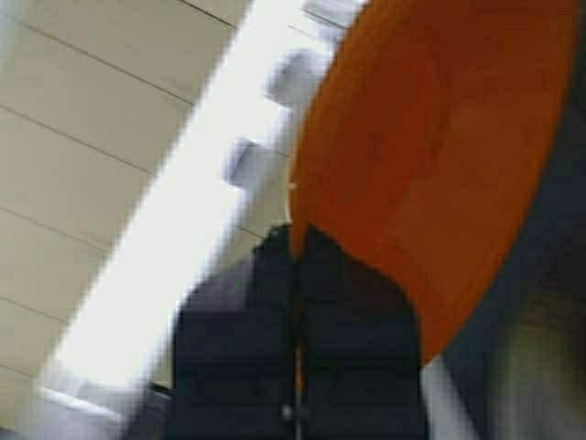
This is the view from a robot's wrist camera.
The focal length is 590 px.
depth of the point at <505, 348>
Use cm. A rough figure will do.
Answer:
Roughly 36 cm
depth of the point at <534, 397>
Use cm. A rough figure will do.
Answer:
Roughly 32 cm
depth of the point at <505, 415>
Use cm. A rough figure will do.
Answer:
Roughly 34 cm
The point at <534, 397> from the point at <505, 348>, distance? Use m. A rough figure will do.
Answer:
Roughly 0.04 m
